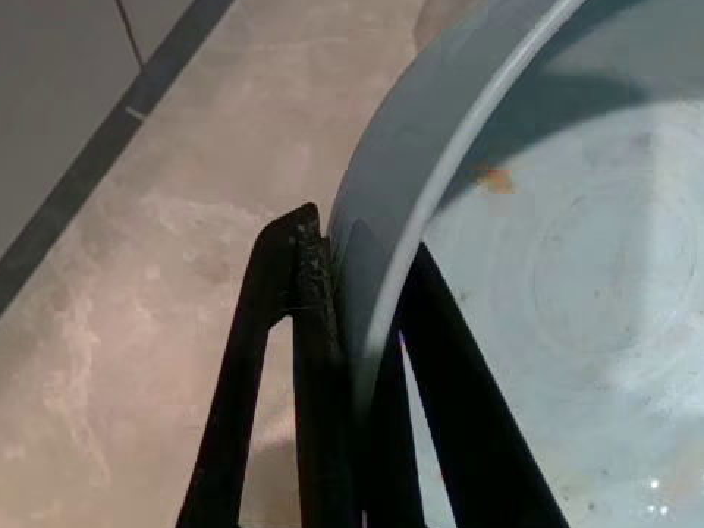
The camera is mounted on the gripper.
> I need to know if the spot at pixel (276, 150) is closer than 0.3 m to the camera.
no
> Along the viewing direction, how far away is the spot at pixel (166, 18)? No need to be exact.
0.65 m
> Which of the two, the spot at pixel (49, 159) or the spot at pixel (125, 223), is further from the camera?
the spot at pixel (125, 223)
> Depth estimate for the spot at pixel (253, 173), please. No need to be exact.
0.74 m
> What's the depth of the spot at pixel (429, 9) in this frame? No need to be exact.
0.80 m
